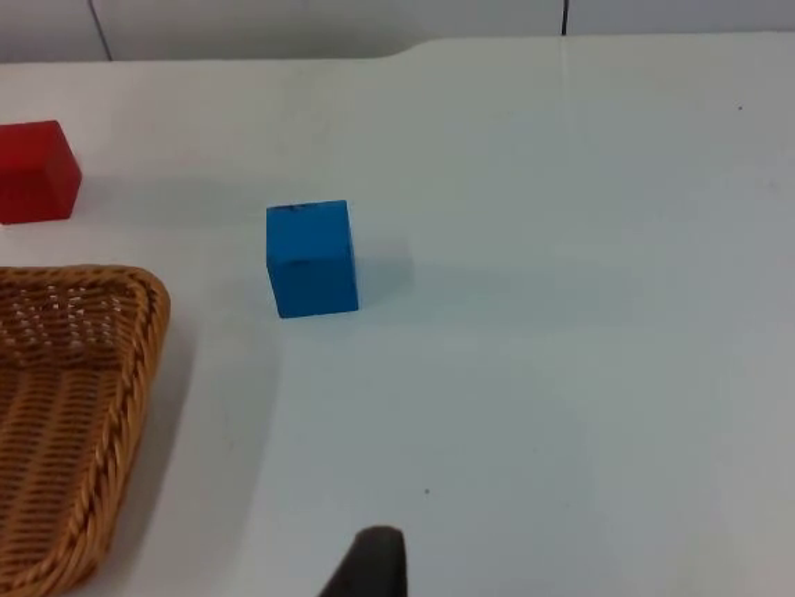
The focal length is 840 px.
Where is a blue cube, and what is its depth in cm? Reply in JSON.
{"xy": [310, 258], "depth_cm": 49.1}
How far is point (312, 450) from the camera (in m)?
0.463
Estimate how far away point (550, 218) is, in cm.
58.1
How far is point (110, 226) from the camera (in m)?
0.589
